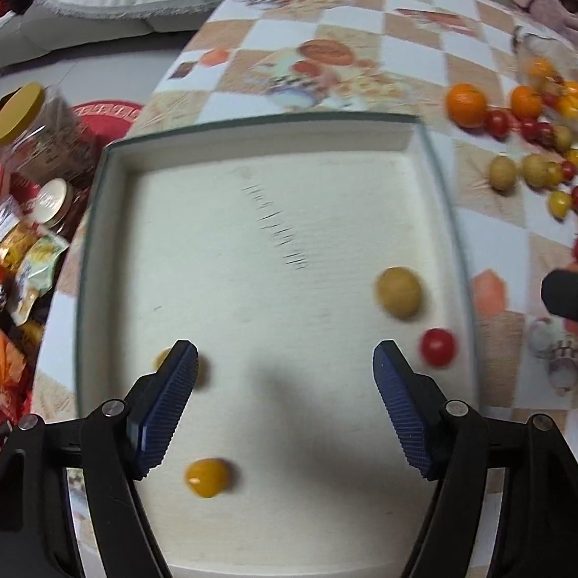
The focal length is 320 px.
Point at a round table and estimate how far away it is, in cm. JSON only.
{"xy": [384, 41], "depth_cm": 24.7}
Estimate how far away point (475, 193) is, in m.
0.195
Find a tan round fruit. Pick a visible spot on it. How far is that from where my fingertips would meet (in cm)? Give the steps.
Where the fingertips would meet: pixel (284, 344), depth ≈ 13.1 cm
Tan round fruit: pixel (399, 293), depth ≈ 15.1 cm
Forward = object depth − fingertip depth = 15.1 − 13.1 = 2.0 cm
Right of the fingertips ≈ 5.8 cm
Down from the fingertips ≈ -1.9 cm
Distance = √(forward² + right² + down²) = √(2.0² + 5.8² + (-1.9)²) = 6.4 cm
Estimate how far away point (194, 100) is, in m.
0.231
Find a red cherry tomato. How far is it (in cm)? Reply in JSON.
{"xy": [437, 347], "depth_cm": 14.9}
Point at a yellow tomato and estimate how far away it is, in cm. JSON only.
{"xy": [208, 477], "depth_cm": 13.1}
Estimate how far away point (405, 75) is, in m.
0.231
